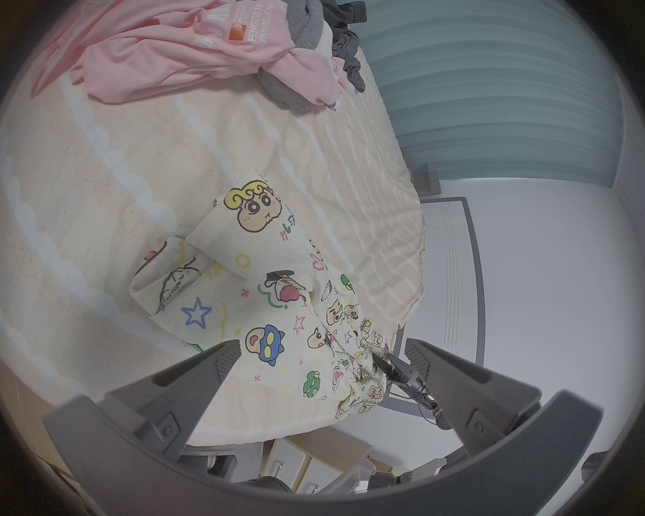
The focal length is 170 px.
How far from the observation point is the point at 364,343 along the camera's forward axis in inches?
14.82

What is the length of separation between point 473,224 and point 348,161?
1.178 meters

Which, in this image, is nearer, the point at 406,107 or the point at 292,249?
the point at 292,249

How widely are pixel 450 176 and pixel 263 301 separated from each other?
185.1cm

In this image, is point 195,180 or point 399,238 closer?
point 195,180

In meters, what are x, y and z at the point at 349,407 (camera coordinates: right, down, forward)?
(0.063, 0.340, 0.316)

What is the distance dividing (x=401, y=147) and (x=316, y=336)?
5.556ft

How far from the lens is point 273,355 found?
175 mm

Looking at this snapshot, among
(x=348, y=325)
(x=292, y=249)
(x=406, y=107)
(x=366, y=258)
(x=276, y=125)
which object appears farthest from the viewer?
(x=406, y=107)

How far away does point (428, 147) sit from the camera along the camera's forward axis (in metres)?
1.199

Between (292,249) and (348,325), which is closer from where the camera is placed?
(292,249)

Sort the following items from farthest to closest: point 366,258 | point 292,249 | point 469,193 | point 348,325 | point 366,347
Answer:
point 469,193 → point 366,258 → point 366,347 → point 348,325 → point 292,249

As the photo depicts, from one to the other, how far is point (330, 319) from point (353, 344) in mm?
107

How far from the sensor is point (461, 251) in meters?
0.916

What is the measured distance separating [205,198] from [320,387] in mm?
301

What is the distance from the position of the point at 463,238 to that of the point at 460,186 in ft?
2.017

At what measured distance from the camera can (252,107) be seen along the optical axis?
0.498ft

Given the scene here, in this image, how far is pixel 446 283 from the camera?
0.868 meters

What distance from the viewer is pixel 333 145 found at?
29.6 centimetres

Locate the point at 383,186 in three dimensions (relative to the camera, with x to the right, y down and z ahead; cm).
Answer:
(21.3, -24.7, 55.4)

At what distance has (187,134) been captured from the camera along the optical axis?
106 millimetres

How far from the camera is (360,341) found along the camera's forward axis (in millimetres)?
354

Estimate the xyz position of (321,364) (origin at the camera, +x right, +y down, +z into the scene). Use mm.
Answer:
(1, 168, 247)
